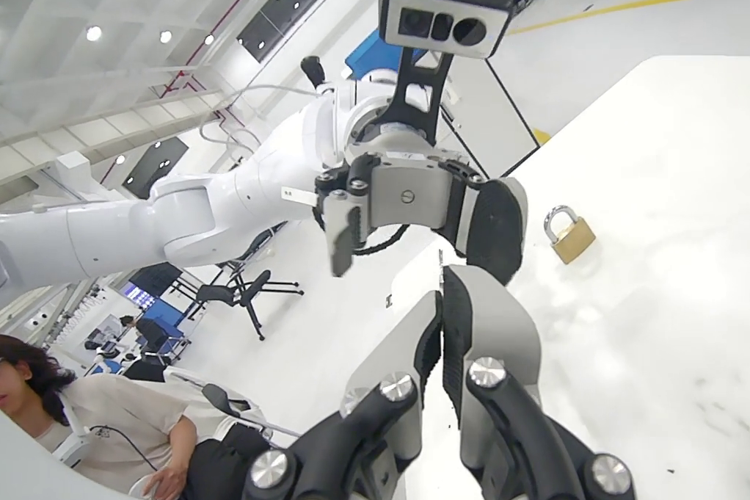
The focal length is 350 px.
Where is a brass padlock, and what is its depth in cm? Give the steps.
Location: (572, 241)
Edges: (552, 242), (582, 219)
Size in the image = √((582 - 552)² + (242 - 219)²) = 38 px
Actual size ≈ 3.8 cm
Distance from the camera = focal length · actual size / size in the image = 350 · 3.8 / 38 = 35.0 cm
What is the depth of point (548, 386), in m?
0.307
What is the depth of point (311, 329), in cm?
311.8
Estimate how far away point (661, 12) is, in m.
2.277
